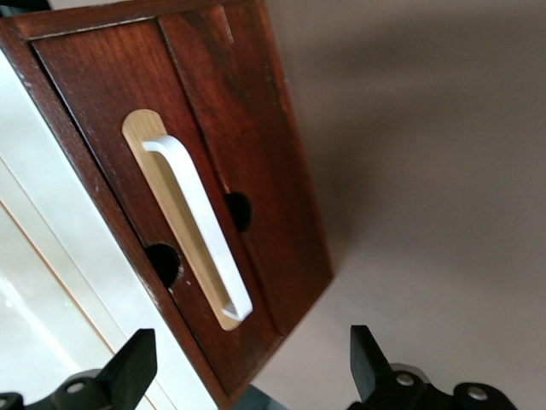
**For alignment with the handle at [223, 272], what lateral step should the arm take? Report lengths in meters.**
0.029 meters to the left

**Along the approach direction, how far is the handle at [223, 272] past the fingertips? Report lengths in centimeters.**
9.7 centimeters

